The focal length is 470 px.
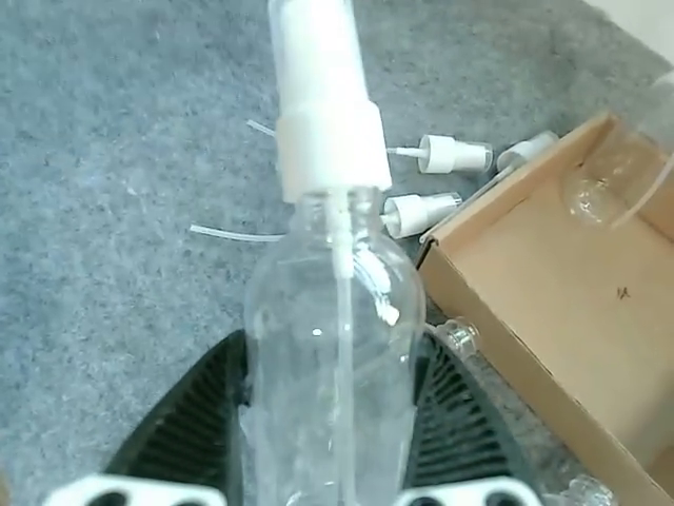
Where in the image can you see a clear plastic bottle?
(328, 306)

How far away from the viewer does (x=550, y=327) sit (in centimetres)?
25.4

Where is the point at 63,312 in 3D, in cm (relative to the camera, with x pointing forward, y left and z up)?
(23.0, 13.7, -2.9)

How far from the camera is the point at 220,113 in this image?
0.988 feet

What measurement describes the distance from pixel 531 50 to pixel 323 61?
313 mm

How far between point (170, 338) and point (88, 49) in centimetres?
21.3

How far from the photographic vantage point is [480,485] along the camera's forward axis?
3.06 inches

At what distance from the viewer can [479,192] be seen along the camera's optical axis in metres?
0.270

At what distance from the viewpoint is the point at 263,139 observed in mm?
295

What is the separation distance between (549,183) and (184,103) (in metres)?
0.234

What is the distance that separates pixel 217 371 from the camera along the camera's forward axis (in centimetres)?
10.5

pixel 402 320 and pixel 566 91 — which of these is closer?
pixel 402 320

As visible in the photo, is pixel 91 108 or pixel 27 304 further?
pixel 91 108

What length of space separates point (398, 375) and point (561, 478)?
0.149 m

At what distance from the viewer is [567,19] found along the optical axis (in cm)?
38.9

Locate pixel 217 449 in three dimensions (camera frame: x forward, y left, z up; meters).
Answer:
(0.087, 0.024, -0.036)

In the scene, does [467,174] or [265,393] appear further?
[467,174]

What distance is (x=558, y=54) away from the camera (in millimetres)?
367
